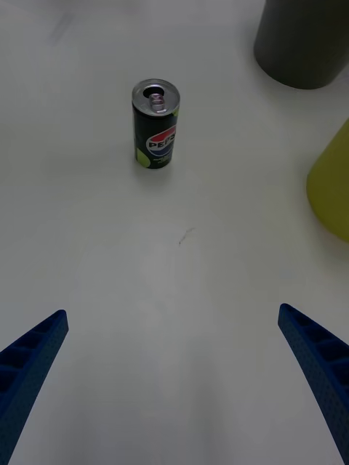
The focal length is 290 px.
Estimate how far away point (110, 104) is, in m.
0.414
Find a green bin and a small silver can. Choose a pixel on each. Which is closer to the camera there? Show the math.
Green bin: pixel (332, 188), depth ≈ 34.1 cm
Small silver can: pixel (155, 124), depth ≈ 30.4 cm
Comparison: 30.4 < 34.1
Answer: small silver can
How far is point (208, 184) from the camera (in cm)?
38.4
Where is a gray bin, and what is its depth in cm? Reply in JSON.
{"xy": [304, 41], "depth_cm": 40.2}
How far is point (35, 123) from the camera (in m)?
0.386
